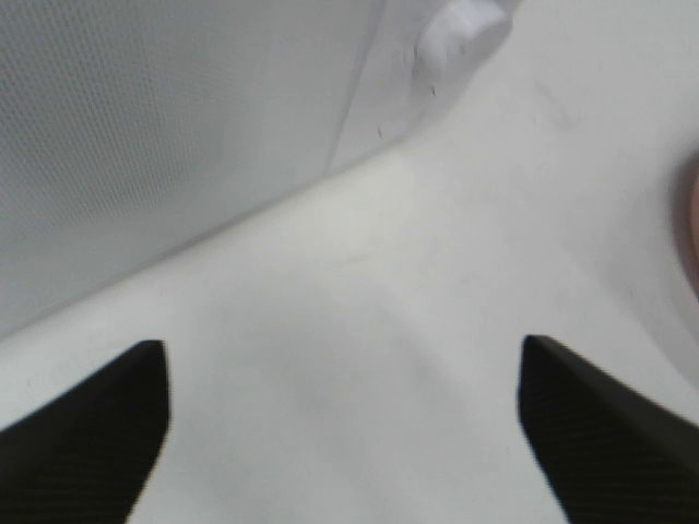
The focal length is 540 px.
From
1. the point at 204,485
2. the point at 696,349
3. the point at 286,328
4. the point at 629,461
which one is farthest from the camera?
the point at 696,349

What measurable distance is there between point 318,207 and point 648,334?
190 millimetres

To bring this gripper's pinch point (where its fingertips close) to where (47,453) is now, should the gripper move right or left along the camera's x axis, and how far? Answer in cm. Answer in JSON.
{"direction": "left", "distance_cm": 4.1}

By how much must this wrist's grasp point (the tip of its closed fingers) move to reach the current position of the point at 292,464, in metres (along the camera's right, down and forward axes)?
(-0.025, 0.070, 0.122)

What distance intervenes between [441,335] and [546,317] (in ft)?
0.195

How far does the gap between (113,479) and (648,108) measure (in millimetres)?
375

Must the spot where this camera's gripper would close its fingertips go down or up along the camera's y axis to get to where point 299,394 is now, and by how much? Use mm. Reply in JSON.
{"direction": "down", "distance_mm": 42}

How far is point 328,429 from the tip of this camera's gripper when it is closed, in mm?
142

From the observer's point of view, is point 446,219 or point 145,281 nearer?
point 145,281

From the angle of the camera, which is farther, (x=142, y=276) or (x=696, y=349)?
(x=696, y=349)

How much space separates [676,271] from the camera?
311 millimetres

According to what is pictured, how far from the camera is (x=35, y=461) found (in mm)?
73

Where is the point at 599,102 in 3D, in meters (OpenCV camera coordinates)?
(0.162, -0.088, 0.350)

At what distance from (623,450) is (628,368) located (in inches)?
9.06

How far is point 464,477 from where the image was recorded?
0.818 ft

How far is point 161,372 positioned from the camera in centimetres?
11.5

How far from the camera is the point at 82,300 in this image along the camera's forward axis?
0.225m

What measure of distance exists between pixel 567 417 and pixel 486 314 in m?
0.185

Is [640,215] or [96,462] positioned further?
[640,215]

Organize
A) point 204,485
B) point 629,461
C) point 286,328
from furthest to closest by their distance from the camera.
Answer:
point 286,328
point 204,485
point 629,461

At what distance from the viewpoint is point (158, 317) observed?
0.245m

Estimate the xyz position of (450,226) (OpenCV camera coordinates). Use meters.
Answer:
(0.057, -0.006, 0.298)

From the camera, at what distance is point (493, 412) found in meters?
0.263

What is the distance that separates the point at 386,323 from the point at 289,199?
8.0 centimetres

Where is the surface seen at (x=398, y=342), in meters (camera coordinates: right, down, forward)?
(0.025, 0.052, 0.269)

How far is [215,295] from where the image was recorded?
258 mm

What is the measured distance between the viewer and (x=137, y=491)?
0.104 meters
